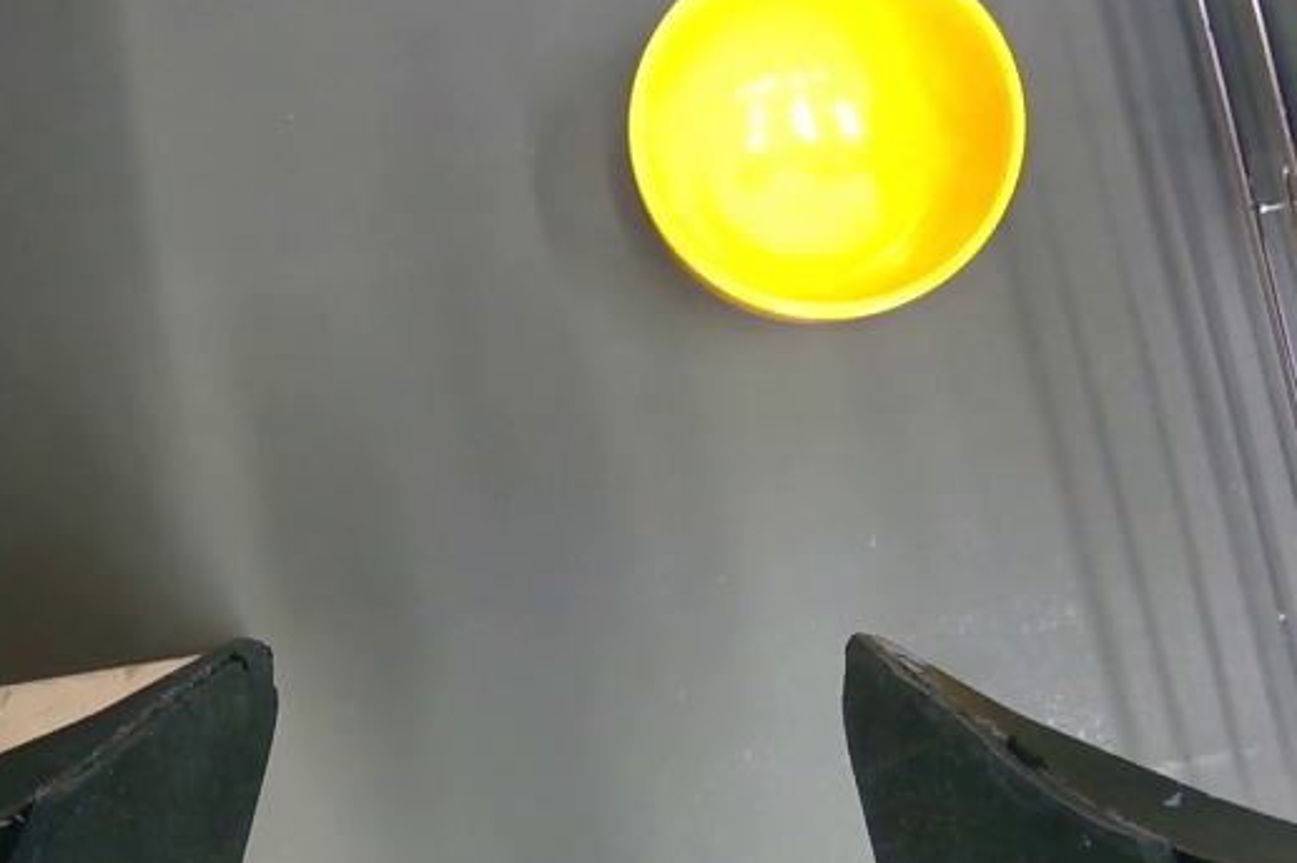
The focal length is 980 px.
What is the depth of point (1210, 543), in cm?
31.9
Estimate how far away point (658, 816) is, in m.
0.327
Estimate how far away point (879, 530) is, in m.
0.327
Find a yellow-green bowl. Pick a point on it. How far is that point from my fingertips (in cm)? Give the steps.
Where the fingertips would meet: pixel (553, 662), depth ≈ 14.9 cm
Yellow-green bowl: pixel (826, 106), depth ≈ 31.1 cm
Ahead = object depth − fingertip depth = 31.1 − 14.9 = 16.2 cm
Right of the fingertips ≈ 8.8 cm
Down from the fingertips ≈ -15.6 cm
Distance = √(ahead² + right² + down²) = √(16.2² + 8.8² + (-15.6)²) = 24.2 cm
